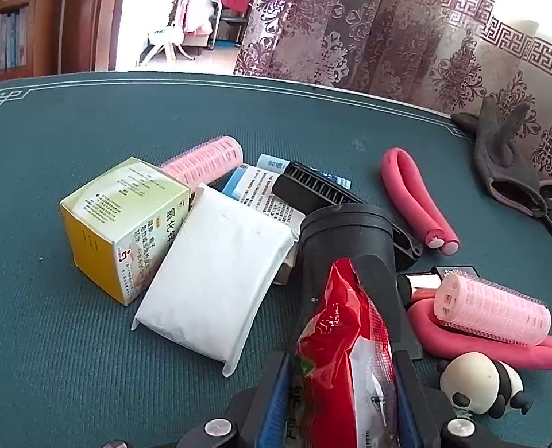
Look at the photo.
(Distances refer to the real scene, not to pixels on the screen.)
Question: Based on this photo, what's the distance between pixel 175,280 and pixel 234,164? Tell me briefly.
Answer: Just about 11.5 centimetres.

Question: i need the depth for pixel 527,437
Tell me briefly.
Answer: 13.1 centimetres.

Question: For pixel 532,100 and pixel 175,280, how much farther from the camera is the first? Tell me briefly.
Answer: Looks like 27.2 centimetres.

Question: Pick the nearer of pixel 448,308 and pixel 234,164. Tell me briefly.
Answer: The closer one is pixel 448,308.

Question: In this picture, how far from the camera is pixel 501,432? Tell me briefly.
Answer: Its depth is about 13.5 centimetres.

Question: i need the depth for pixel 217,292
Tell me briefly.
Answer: Approximately 15.2 centimetres.

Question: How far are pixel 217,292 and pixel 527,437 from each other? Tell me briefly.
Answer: Roughly 18.5 centimetres.

